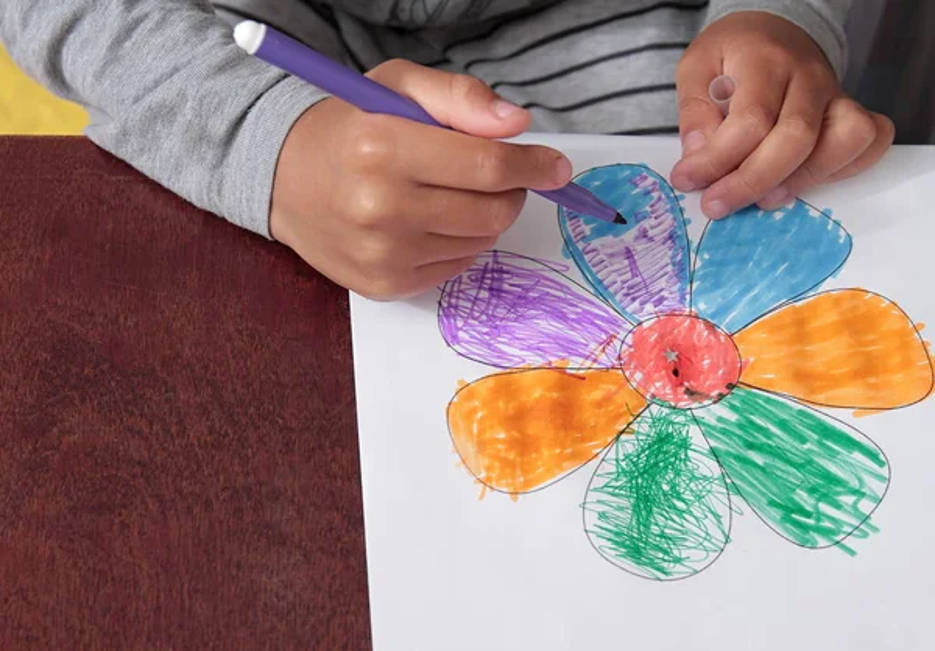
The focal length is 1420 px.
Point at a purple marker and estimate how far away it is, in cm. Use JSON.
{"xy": [377, 98], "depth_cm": 45.3}
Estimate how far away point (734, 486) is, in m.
0.470
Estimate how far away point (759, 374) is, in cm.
49.6
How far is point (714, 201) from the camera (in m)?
0.532
